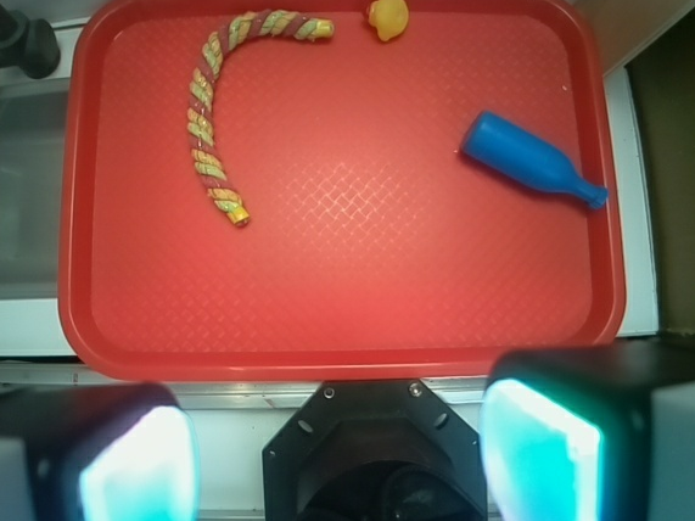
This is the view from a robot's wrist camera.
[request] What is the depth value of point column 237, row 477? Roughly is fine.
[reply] about 28 cm
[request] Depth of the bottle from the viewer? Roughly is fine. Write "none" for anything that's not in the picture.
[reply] about 28 cm
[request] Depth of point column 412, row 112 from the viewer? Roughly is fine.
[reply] about 31 cm
